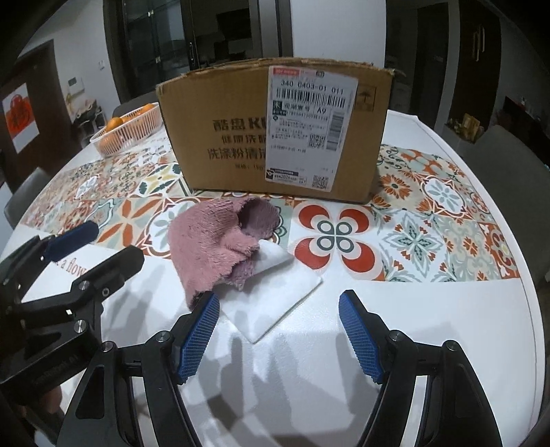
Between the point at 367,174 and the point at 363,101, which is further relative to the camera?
the point at 367,174

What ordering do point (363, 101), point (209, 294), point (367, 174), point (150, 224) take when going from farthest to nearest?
1. point (150, 224)
2. point (367, 174)
3. point (363, 101)
4. point (209, 294)

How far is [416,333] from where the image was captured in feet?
0.435

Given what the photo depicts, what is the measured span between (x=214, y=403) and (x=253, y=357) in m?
0.048

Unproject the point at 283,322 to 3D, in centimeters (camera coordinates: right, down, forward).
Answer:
(0.4, 6.4, 15.2)

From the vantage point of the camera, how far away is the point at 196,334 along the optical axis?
83mm

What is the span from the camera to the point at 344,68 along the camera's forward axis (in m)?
0.121

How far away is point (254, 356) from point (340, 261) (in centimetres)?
10.8

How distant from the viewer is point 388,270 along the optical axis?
0.568ft

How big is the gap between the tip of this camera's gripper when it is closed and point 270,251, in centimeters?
4.5

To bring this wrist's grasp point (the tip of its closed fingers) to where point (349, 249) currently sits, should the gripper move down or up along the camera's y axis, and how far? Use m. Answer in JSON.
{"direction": "up", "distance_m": 0.025}

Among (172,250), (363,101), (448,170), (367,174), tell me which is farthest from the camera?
(448,170)

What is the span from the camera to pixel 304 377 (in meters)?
0.124

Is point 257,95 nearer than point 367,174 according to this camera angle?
Yes

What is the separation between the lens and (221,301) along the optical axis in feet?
0.533

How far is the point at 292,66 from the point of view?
128 millimetres

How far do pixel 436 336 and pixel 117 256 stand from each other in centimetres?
23.9

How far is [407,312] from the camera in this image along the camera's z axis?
146mm

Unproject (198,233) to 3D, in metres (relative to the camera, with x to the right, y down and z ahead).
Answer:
(-0.061, -0.003, 0.155)

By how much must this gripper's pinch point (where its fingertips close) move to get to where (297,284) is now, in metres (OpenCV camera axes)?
(0.015, 0.002, 0.040)

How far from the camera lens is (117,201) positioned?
0.908 ft

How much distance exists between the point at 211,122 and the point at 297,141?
0.088 metres

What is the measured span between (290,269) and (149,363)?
0.446ft

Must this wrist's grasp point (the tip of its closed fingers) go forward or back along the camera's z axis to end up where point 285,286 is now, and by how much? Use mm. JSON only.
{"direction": "forward", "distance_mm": 39}

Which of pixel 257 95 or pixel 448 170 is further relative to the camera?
pixel 448 170

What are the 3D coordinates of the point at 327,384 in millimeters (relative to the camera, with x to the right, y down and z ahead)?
(34, 103, 119)

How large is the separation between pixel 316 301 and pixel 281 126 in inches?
6.09
